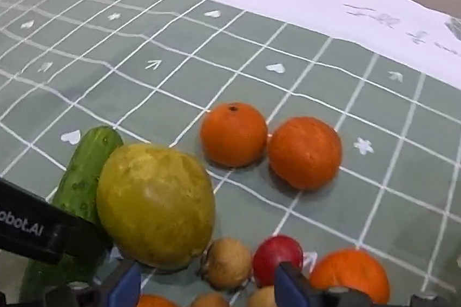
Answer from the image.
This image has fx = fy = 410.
A lid slides in horizontally and hides the yellow fruit at (155, 193) only after hiding the cucumber. From which side of the image does it enter: right or left? Answer: left
From the viewpoint of someone standing in front of the camera but facing away from the lens, on which side, left or right, does the cucumber sit relative to the yellow fruit at (155, 193)? Answer: left
